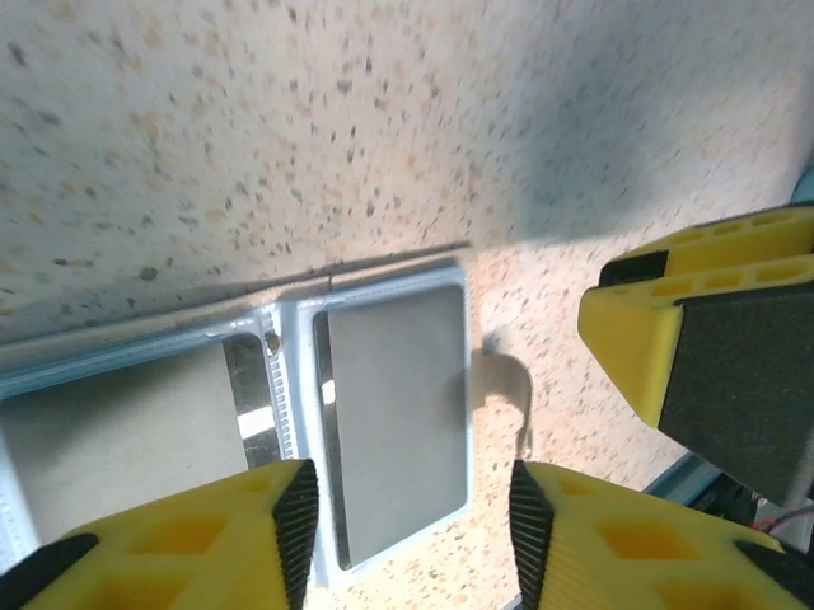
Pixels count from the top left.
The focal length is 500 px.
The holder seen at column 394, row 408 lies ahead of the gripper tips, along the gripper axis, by 6 centimeters.
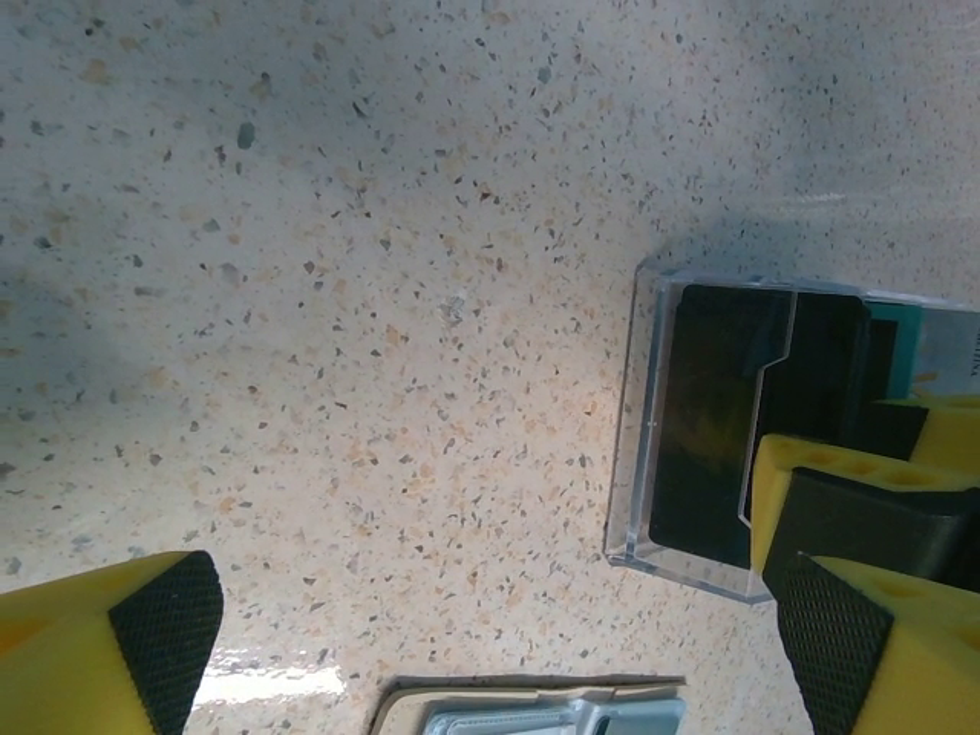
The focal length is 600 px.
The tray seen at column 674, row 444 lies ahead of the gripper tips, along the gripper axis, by 11 centimeters.
